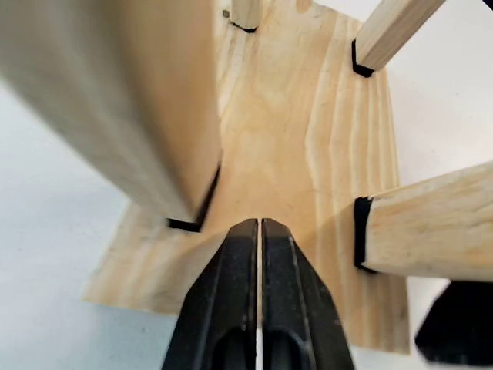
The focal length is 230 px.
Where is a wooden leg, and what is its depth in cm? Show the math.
Position in the image: (430, 227)
Endpoints: (427, 180), (427, 275)
Size in pixels = 275 - 180 = 95 px
Actual size ≈ 4.0 cm
Depth = focal length · actual size / size in pixels = 230 · 4.0 / 95 = 9.7 cm
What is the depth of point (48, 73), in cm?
4.2
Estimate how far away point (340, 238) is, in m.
0.119
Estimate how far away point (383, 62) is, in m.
0.170
